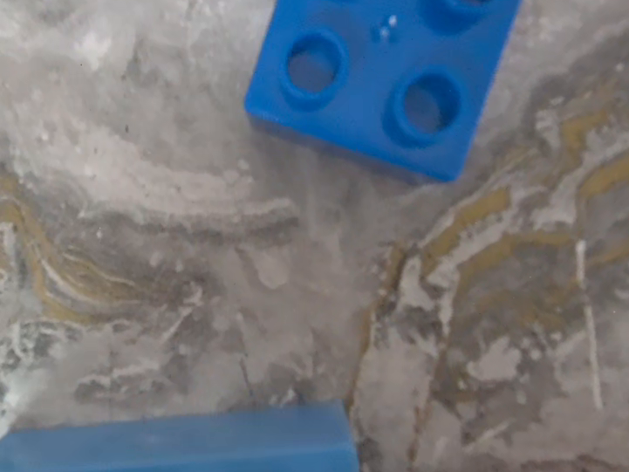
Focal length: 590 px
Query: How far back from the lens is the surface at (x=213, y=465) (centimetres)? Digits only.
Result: 8.3
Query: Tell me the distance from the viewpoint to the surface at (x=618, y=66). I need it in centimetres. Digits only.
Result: 10.7
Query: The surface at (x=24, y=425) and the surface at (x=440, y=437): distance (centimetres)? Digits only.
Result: 7.6
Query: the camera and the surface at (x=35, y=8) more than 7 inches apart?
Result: No
